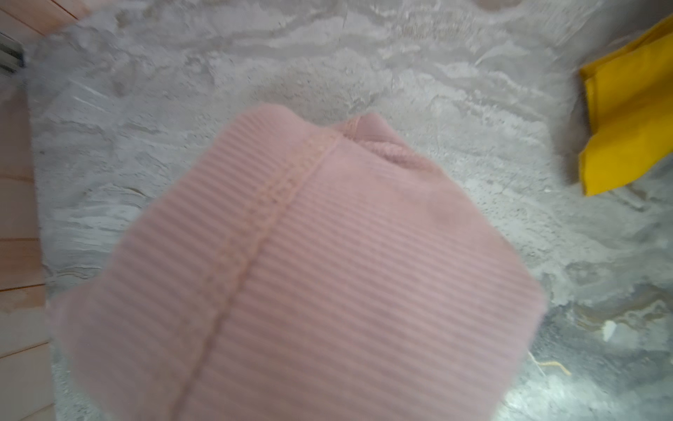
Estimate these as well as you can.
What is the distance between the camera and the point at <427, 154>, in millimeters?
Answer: about 183 mm
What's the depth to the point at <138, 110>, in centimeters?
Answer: about 23.6 cm
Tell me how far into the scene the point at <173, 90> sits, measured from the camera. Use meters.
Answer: about 0.229 m
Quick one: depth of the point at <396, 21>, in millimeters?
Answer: about 193 mm
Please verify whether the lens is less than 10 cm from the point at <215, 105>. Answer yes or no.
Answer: no
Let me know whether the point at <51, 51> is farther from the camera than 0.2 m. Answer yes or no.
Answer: yes
